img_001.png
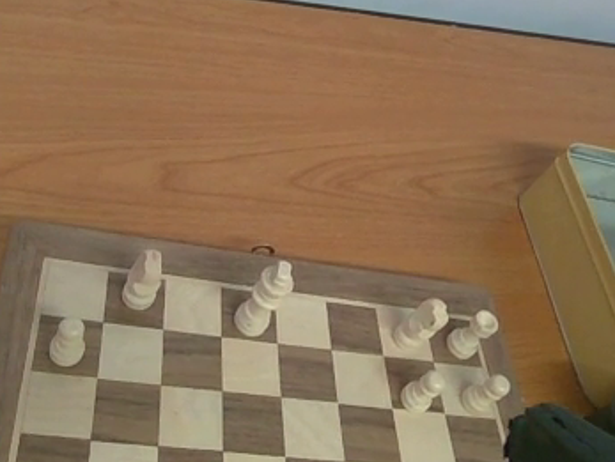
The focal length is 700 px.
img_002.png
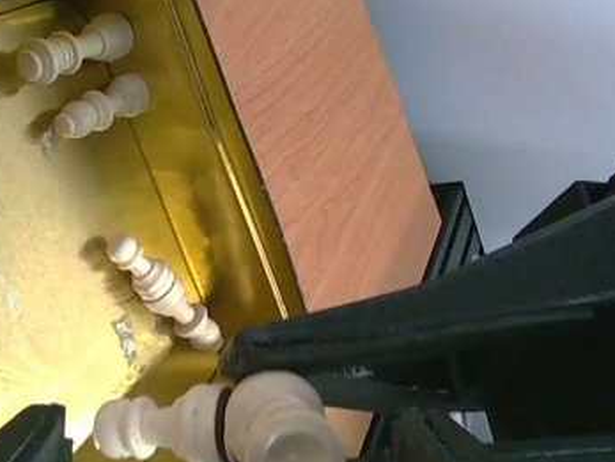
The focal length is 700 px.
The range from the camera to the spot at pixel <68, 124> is 9.0 inches.
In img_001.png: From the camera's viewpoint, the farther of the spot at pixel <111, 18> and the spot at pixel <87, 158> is the spot at pixel <111, 18>.
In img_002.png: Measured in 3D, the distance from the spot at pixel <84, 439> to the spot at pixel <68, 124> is 4.3 inches.
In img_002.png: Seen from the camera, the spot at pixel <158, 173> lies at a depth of 10.9 inches.
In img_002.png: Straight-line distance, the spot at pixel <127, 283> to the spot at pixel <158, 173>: 1.9 inches.
